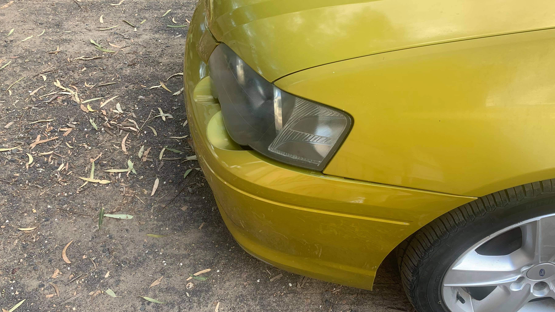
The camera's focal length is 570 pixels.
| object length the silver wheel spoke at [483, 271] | 0.2 m |
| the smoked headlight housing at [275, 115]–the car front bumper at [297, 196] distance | 0.2 m |
